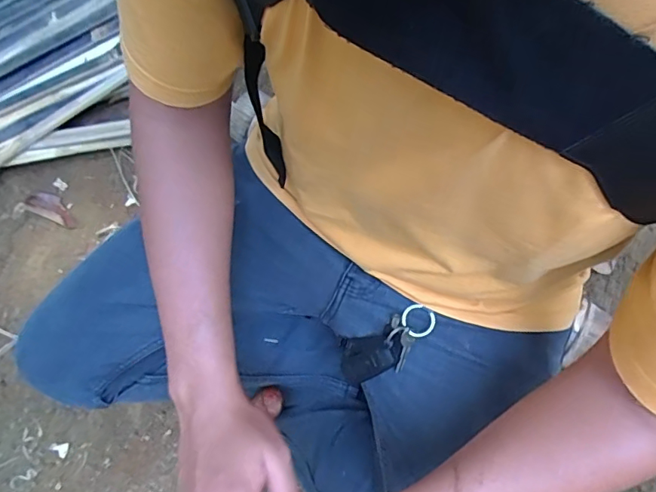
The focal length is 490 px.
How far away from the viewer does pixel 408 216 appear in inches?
14.30

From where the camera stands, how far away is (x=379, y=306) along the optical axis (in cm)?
50.2

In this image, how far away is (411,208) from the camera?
0.350 metres

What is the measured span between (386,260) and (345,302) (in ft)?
0.287

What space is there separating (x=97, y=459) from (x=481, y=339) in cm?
60.7

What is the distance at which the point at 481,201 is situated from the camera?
0.980ft

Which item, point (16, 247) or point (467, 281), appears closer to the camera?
point (467, 281)

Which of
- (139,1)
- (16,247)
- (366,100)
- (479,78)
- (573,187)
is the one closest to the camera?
(479,78)

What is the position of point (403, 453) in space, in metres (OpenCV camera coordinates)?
(0.076, 0.208, 0.489)

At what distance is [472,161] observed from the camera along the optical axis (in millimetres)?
270

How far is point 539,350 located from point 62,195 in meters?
0.817

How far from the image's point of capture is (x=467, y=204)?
1.009ft

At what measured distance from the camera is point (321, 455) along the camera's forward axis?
57.2 cm

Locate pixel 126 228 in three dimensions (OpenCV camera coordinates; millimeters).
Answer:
(-238, -21, 577)

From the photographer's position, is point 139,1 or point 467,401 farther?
point 467,401

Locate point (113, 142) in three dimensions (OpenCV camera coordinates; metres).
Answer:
(-0.385, -0.185, 0.875)

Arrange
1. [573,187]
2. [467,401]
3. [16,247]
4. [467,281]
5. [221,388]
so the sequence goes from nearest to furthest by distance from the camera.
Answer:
[573,187] < [221,388] < [467,281] < [467,401] < [16,247]

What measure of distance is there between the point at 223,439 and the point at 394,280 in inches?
8.43

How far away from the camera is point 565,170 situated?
24.2 centimetres

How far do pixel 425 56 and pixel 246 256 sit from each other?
0.356 meters

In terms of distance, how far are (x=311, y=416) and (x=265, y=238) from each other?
238 millimetres

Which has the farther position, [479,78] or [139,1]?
[139,1]

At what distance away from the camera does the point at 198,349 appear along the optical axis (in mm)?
385
